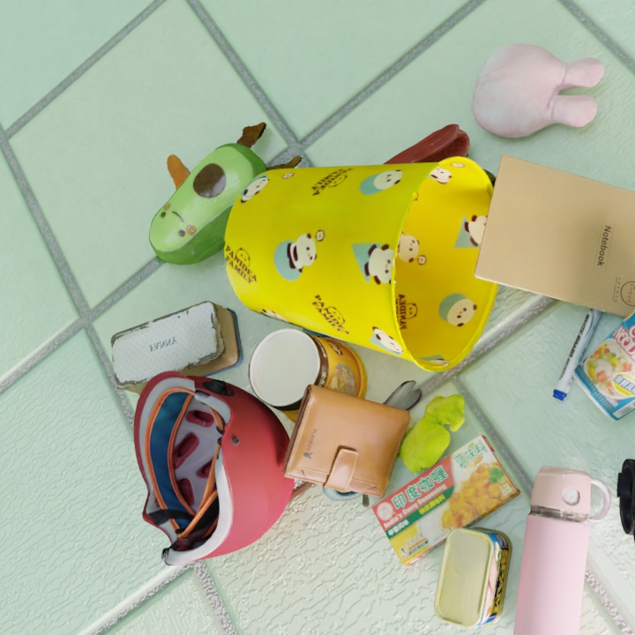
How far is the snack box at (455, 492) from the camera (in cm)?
92.0
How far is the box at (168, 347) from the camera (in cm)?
108.5
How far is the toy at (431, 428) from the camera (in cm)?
93.4
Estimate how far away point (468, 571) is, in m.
0.831
